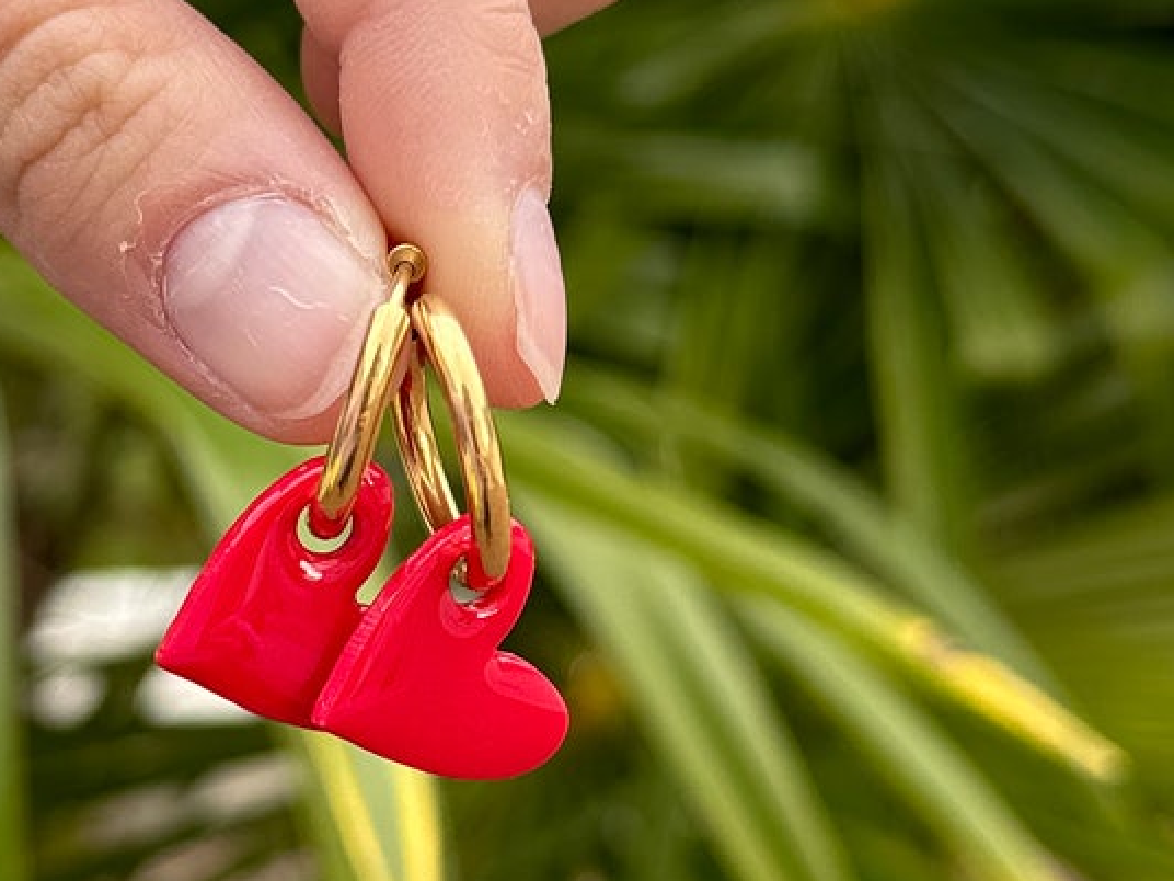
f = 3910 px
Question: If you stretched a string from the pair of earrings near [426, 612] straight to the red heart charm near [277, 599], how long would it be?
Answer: 0.9 cm

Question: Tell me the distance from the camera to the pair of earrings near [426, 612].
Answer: 23.0 cm

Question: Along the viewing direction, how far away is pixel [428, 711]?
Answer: 23.3 cm

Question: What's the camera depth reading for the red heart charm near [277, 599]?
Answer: 23.3 cm

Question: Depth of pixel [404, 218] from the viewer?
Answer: 23.2 cm

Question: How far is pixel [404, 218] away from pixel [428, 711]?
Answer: 2.9 cm

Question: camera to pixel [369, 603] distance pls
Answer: 23.2 cm

